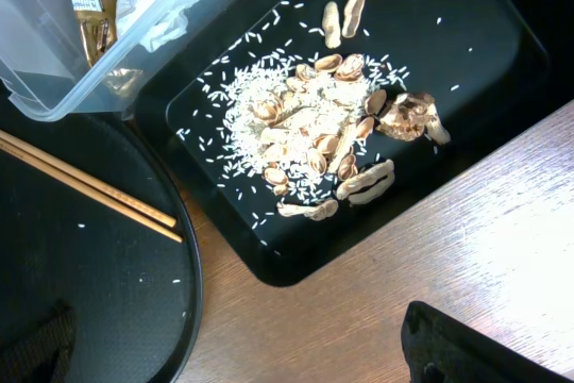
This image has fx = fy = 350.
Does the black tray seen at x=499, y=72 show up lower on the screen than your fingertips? No.
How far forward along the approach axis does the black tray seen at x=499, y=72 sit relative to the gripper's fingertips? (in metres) Around 0.190 m to go.
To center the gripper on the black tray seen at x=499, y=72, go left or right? I'm going with right.
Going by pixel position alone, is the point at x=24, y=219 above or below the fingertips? In the photo, the point at x=24, y=219 is above the fingertips.
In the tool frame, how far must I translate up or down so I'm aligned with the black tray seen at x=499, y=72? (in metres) It's 0.046 m up in the gripper's frame.
